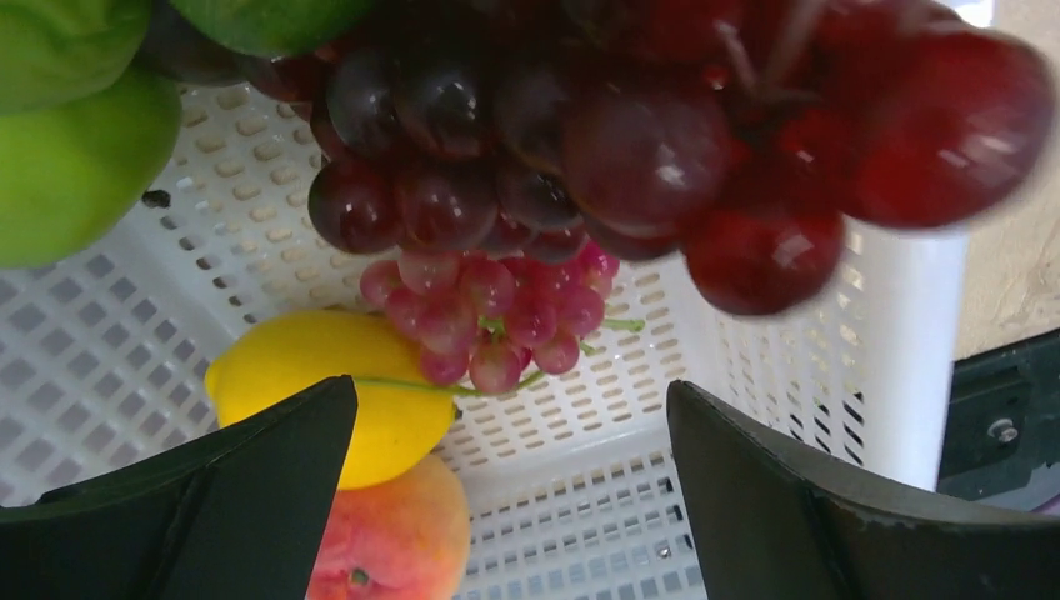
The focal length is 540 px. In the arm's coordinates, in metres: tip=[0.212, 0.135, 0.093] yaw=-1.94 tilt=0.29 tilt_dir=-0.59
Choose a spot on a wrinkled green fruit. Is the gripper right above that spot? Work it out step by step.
Wrinkled green fruit: at (86, 149)
Going straight down, the gripper lands at: (507, 326)
Error right in the picture ~ -0.097 m
Error up in the picture ~ 0.063 m
Picture right, in the arm's axes = (cos(yaw), sin(yaw)) = (cos(-1.94), sin(-1.94)) = (-0.361, -0.933)
Picture up, in the arm's axes = (-sin(yaw), cos(yaw)) = (0.933, -0.361)
Move = error right * picture right + error up * picture up = -0.097 * (-0.361, -0.933) + 0.063 * (0.933, -0.361) = (0.094, 0.068) m
New position = tip + move = (0.212, 0.135) + (0.094, 0.068) = (0.306, 0.203) m
Length of the move = sqrt(0.094**2 + 0.068**2) = 0.116 m
Lined up (within 0.02 m)? 0.116 >= 0.02, so no
